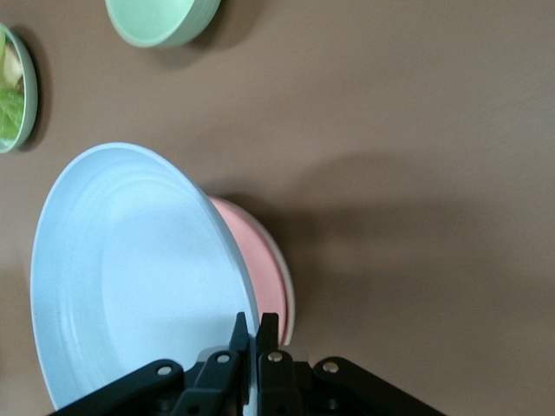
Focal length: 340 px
Input: Check whether the distance from the camera to the pink plate at [260, 272] exceeds 40 centimeters. Format: JSON
Output: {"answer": false}
Input: checking depth order, the spot at [219, 360] or the spot at [501, 397] nearer the camera? Format: JSON
Output: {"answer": "spot at [219, 360]"}
Input: the depth at the spot at [245, 315] (centimetres)? Format: JSON
Output: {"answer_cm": 14.2}
Input: If you measured from the camera, would the spot at [255, 239] or the spot at [75, 257] be closer? Format: JSON
Output: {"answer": "spot at [75, 257]"}
Input: From the camera, how far is the beige plate at [289, 300] (centimetres)? Format: JSON
Output: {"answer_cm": 28.7}
Input: Is the camera more than 48 centimeters away from the spot at [187, 61]? Format: JSON
Output: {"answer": false}
Input: Guess how far the spot at [514, 124] is from the lens. Give it in centimetres. Format: JSON
Output: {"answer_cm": 22.0}
